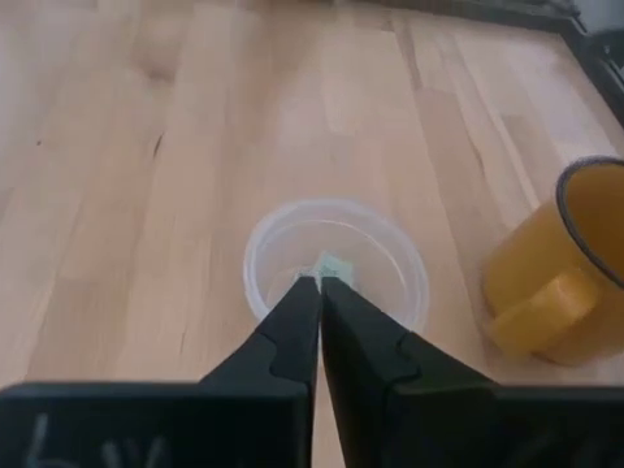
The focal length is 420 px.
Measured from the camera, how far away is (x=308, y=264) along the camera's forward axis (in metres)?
0.292

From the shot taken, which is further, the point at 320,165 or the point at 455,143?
the point at 455,143

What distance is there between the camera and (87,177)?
0.967 ft

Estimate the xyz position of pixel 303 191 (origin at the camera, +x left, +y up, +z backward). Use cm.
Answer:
(0.7, 3.3, -33.4)

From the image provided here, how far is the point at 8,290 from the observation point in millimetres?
236

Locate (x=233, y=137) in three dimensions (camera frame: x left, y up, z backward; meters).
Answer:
(0.067, 0.081, -0.351)

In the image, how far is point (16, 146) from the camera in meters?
0.295

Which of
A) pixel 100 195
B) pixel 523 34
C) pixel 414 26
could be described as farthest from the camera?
pixel 523 34

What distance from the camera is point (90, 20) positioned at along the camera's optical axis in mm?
397

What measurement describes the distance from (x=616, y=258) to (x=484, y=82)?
0.825ft

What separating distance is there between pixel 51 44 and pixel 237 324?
0.319m

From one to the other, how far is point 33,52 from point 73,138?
0.118 metres

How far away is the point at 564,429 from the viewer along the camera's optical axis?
3.6 centimetres

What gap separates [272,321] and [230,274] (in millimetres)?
205

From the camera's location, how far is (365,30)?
1.617 feet

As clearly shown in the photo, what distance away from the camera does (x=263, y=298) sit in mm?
223
